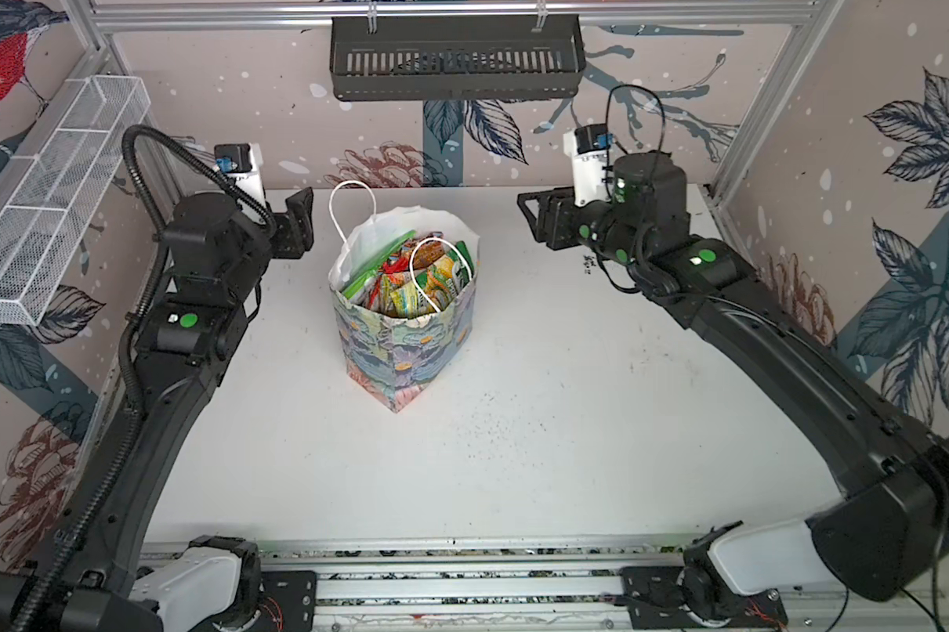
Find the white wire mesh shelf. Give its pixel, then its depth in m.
(9, 278), 0.710 m
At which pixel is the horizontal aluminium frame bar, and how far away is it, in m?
(337, 15), 0.932 m
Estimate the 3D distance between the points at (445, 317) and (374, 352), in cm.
12.5
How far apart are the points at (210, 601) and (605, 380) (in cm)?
65.4
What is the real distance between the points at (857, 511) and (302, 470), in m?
0.695
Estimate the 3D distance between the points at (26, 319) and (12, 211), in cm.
16.5
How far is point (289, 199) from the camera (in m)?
0.658
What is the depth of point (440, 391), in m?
0.937
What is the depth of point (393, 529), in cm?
81.4
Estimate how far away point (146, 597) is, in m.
0.469
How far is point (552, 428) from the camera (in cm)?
90.2
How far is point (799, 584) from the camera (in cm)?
54.0
